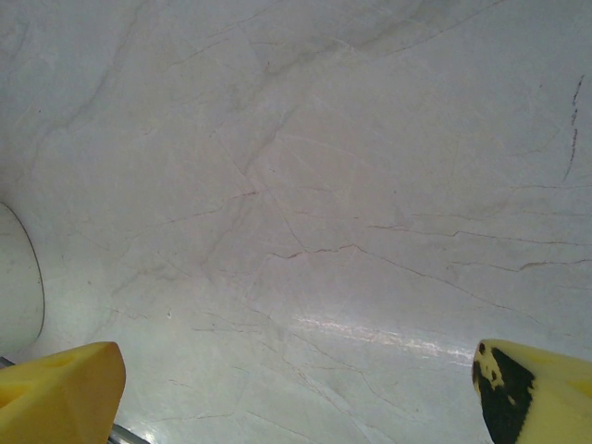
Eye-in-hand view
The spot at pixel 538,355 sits 3.2 in from the camera.
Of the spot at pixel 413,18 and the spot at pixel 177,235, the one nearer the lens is the spot at pixel 413,18.
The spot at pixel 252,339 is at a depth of 11.4 in.
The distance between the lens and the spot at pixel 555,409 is 2.6 in.
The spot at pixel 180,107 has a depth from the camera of 11.4 in.
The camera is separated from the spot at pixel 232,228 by 11.1 in.
